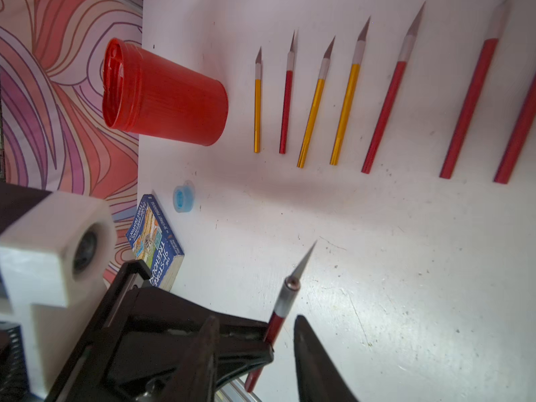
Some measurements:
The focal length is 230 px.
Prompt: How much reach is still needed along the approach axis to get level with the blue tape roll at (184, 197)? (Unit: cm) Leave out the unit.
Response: 33.2

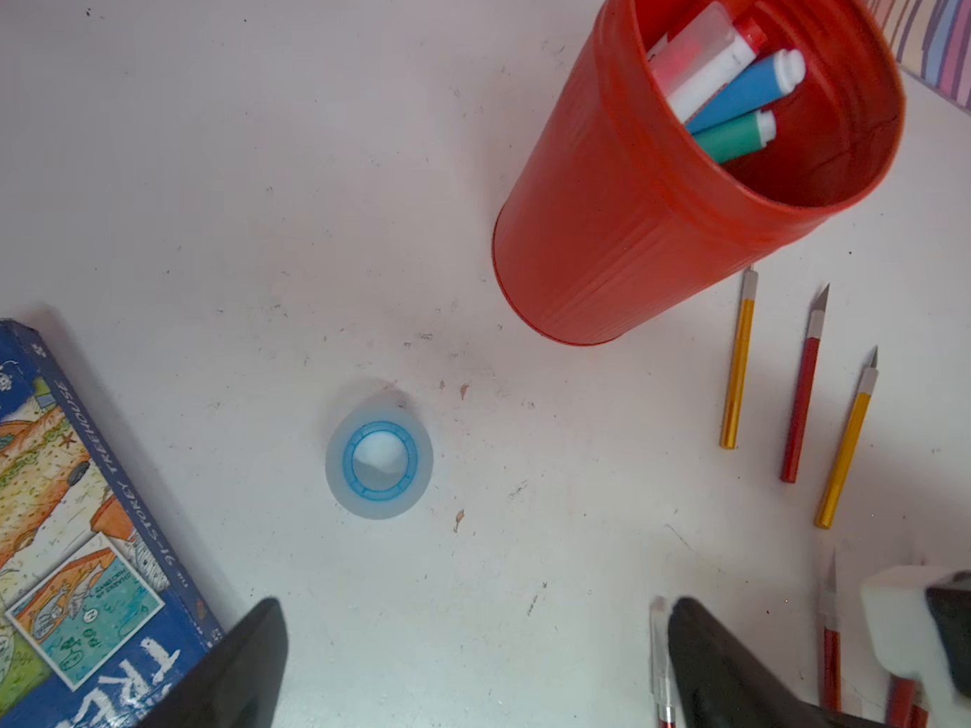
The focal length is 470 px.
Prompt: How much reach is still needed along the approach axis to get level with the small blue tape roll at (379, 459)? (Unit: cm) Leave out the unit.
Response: 13.0

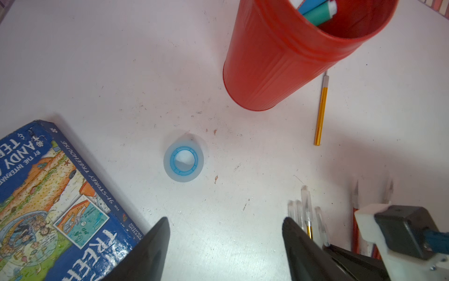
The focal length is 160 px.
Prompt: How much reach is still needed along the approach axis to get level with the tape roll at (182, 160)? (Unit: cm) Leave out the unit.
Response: 11.7

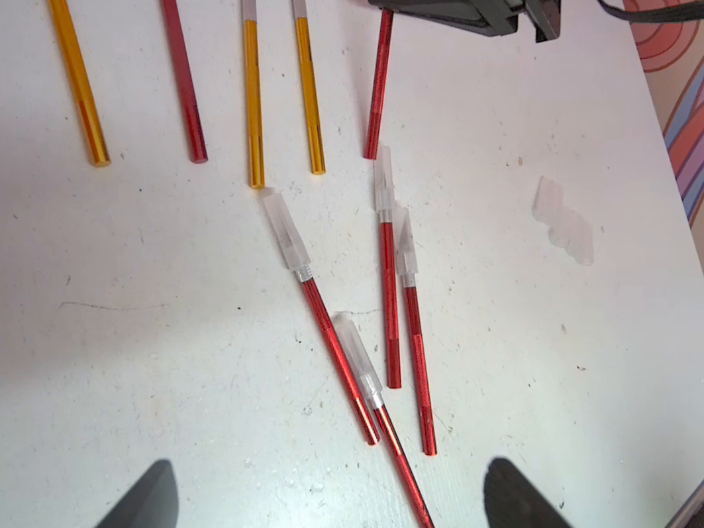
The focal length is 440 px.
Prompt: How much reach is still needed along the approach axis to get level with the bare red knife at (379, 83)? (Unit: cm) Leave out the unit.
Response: 24.8

